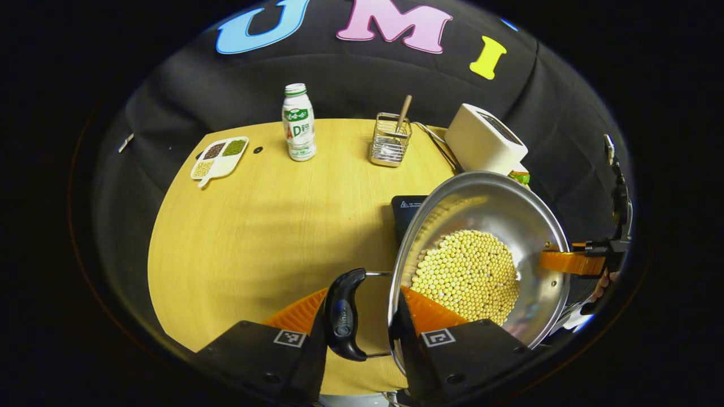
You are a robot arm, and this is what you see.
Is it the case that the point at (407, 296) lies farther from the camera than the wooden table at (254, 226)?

no

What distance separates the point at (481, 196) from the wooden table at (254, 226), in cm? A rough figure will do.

36 cm

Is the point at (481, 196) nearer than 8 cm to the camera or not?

no

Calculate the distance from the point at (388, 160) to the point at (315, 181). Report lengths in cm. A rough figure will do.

17 cm

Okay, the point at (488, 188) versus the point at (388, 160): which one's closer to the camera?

the point at (488, 188)

